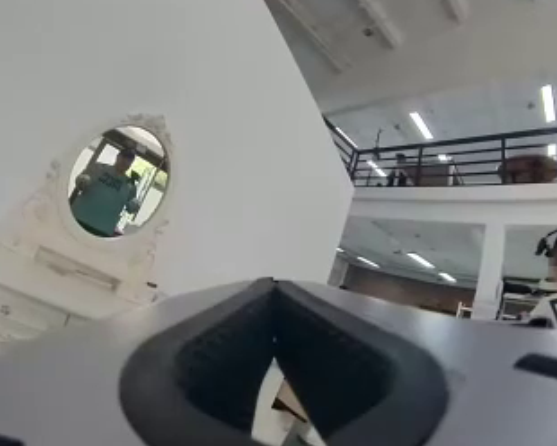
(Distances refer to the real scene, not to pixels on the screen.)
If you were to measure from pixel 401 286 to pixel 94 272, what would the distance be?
8053 millimetres

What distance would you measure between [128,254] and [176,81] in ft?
3.05

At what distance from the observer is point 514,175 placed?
9.966ft

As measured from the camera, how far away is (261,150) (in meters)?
1.67

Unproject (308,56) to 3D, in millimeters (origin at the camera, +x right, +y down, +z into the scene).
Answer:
(771, -4044, 5773)

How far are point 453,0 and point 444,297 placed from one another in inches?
277.12

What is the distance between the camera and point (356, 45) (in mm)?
5128

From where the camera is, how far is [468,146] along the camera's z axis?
373.9 cm

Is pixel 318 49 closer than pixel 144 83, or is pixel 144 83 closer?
pixel 144 83

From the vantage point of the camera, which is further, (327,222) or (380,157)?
(380,157)

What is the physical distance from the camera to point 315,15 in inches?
184.37

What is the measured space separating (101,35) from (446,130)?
669.9 cm

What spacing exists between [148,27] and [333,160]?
165.7 cm

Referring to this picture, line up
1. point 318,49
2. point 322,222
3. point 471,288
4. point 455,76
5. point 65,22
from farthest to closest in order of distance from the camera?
point 471,288
point 318,49
point 455,76
point 322,222
point 65,22

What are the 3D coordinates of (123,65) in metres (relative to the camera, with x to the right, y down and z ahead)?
(-0.779, -0.737, 1.058)

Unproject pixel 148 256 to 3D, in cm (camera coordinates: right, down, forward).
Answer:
(-64.7, 18.8, 131.2)

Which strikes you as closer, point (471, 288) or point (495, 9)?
point (495, 9)

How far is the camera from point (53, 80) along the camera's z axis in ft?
2.88

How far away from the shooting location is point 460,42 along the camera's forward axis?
3878 millimetres

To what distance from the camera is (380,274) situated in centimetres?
812.2

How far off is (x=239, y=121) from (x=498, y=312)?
336.1 cm

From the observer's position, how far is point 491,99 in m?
4.16

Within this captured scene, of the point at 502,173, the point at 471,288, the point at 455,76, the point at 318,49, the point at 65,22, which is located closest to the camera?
the point at 65,22
